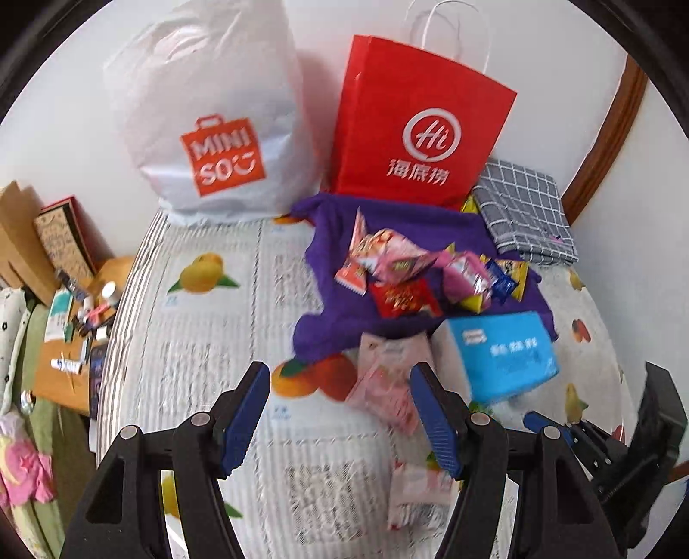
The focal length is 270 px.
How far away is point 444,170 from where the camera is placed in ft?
1.126

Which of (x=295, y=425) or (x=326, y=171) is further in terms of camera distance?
(x=326, y=171)

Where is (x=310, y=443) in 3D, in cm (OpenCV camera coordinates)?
(-2.7, 12.8, 20.7)

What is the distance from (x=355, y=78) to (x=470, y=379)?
1.137 feet

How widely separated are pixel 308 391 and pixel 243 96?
11.77 inches

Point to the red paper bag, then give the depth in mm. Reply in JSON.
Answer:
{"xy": [420, 124], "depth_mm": 278}

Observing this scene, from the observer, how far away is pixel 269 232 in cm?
34.7

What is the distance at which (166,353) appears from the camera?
0.226 meters

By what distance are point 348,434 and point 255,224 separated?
0.296 m

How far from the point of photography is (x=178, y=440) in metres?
0.059

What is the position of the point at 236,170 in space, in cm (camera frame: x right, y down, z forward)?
(-12.4, -15.4, 27.1)

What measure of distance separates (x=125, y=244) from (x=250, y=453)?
0.581 m

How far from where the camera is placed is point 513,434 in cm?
6.6

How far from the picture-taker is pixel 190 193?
0.277 metres

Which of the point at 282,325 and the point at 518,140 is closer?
the point at 282,325

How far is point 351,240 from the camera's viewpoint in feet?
1.174

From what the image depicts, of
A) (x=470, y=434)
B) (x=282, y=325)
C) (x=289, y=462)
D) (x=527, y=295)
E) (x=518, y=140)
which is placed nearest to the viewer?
(x=470, y=434)

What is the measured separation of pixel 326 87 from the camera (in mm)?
312
